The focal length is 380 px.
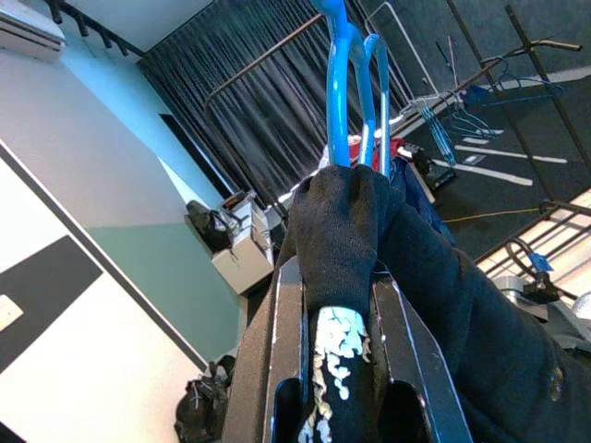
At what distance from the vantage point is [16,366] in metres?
0.952

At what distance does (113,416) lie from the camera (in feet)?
3.577

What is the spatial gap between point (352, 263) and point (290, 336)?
20 mm

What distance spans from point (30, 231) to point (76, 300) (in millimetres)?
294

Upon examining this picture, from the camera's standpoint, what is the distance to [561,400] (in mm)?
128

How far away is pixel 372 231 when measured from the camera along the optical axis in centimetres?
8.6

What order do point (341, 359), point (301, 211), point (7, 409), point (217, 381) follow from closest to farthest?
point (341, 359) → point (301, 211) → point (7, 409) → point (217, 381)

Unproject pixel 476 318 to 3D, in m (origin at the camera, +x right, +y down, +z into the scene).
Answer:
(0.054, 0.031, 0.112)

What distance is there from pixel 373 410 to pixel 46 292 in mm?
1393

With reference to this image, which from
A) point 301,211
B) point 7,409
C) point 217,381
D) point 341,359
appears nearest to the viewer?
point 341,359

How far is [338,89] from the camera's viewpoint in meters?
0.102

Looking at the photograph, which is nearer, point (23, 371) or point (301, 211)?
point (301, 211)

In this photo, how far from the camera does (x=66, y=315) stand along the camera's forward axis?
1187mm

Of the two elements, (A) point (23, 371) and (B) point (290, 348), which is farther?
(A) point (23, 371)

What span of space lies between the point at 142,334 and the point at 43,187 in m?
0.705

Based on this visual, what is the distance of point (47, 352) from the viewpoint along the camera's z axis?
1.048 metres

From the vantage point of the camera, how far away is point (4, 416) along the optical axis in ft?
2.827

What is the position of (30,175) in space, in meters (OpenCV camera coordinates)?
(-1.045, -0.164, 1.445)

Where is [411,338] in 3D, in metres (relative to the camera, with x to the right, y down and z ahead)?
(0.021, 0.022, 0.068)

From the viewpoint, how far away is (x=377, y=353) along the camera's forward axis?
67 millimetres

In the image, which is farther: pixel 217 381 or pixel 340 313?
pixel 217 381
